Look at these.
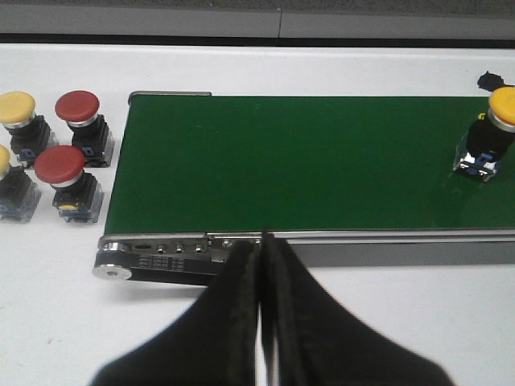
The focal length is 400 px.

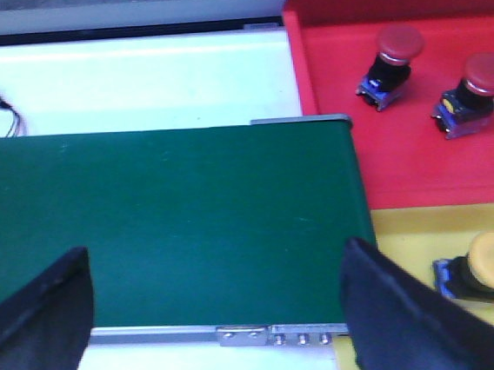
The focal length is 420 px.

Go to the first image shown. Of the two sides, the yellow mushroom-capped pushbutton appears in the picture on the left.
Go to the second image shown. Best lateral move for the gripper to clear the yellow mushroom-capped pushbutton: left.
